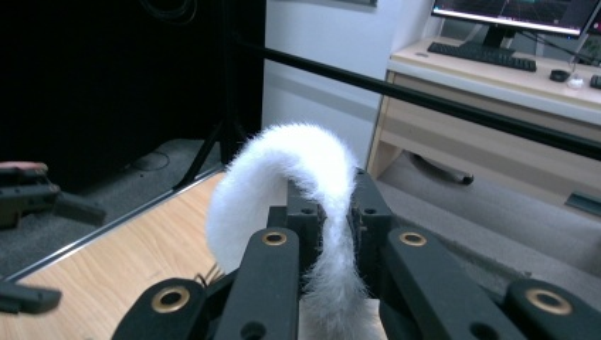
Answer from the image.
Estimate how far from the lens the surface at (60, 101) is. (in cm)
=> 122
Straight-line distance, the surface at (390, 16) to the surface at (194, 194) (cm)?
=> 103
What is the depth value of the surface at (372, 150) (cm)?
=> 157
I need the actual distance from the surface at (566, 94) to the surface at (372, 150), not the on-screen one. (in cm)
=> 77
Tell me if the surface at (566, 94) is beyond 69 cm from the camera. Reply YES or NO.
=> YES
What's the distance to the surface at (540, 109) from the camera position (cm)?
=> 106
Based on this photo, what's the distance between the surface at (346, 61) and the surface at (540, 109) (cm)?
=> 77
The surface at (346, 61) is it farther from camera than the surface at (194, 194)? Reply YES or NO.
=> YES
